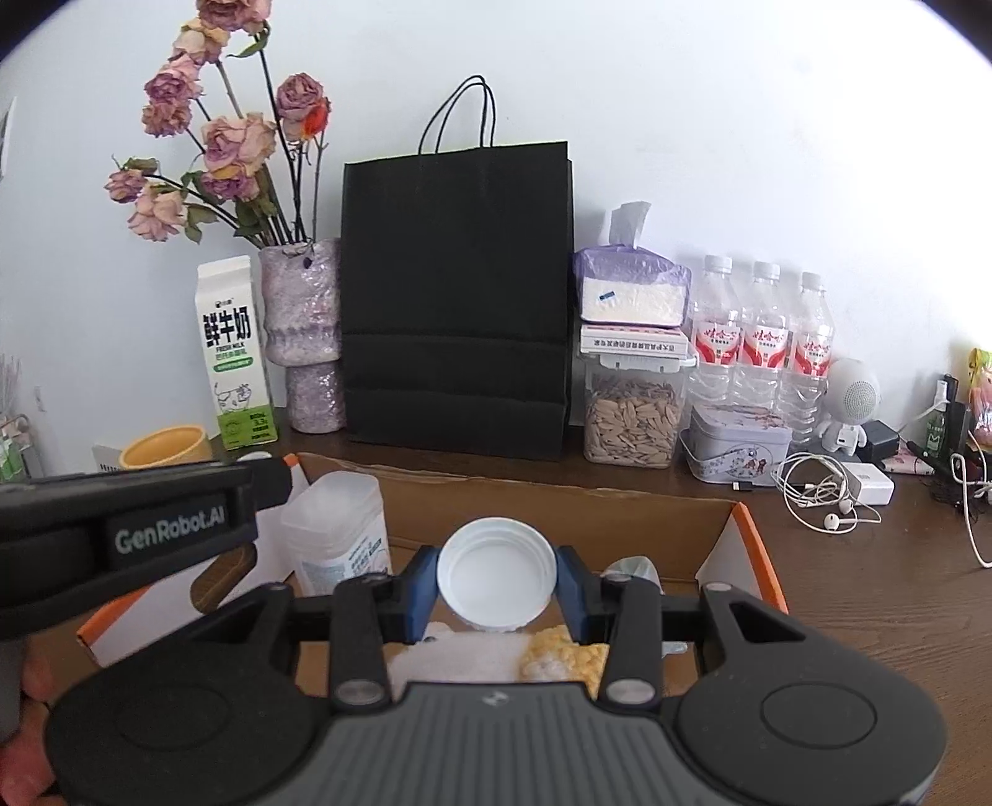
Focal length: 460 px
[request] If a slot were just wide enough for the vase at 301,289 to pass through, could the larger white cap at 497,566 pass through it too?
A: no
B: yes
[reply] B
[request] Which word should not go in the gap of 'in real life, the vase is ___ than the larger white cap at 497,566', bigger or smaller?
A: bigger
B: smaller
[reply] B
[request] If a person has spotted the vase, is looking leftward in the picture the right advice for finding the larger white cap at 497,566?
A: no
B: yes
[reply] A
[request] Which fits the blank to make this false, farther from or closer to: 'the vase is ___ the camera than the larger white cap at 497,566'?
A: farther from
B: closer to
[reply] B
[request] Does the vase lie within pixel columns width / 2 to width?
A: yes
B: no
[reply] B
